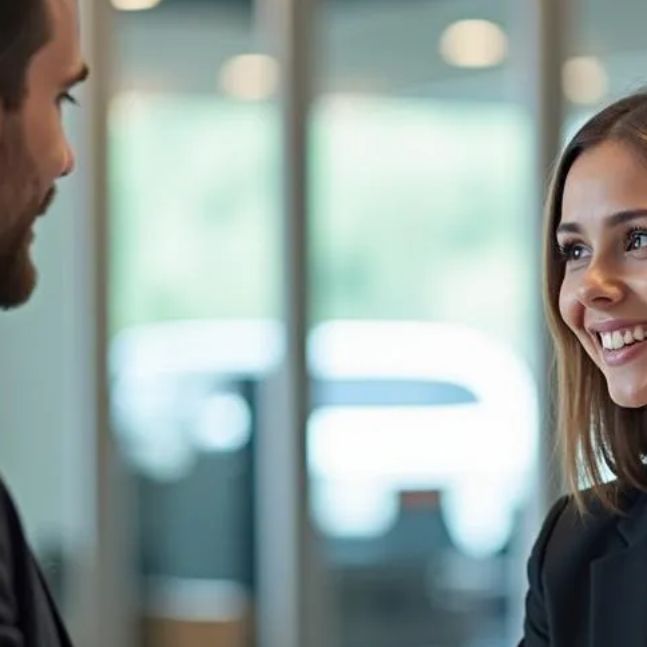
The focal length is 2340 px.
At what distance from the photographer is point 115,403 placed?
656 centimetres

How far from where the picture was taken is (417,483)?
5314mm

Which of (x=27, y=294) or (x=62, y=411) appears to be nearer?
(x=27, y=294)

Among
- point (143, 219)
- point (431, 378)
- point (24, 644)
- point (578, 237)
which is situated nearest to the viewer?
point (24, 644)

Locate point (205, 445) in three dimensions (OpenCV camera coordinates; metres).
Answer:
(-0.31, 0.32, 6.12)

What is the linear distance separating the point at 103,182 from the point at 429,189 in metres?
1.54

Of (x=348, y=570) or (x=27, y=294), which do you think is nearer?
(x=27, y=294)

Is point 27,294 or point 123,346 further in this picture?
point 123,346

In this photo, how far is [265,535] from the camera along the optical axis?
5.84 metres

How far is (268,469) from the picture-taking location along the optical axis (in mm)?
5799

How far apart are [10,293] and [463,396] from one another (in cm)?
337

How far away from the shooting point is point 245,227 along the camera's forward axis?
5984 millimetres

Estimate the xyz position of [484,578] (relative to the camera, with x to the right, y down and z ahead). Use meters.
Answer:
(0.35, 0.56, 5.11)

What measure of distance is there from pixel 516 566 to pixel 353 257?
3.16ft

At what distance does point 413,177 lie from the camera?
210 inches

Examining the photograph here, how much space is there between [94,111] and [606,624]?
421 centimetres

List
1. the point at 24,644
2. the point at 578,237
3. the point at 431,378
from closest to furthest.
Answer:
the point at 24,644 → the point at 578,237 → the point at 431,378

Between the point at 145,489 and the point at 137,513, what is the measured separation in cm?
9

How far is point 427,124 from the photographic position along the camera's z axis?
5293 millimetres

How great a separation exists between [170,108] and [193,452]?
920 mm

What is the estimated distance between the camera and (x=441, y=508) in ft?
17.1

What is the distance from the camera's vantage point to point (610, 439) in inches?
107

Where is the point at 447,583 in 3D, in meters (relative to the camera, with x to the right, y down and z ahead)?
(0.28, 0.58, 5.24)
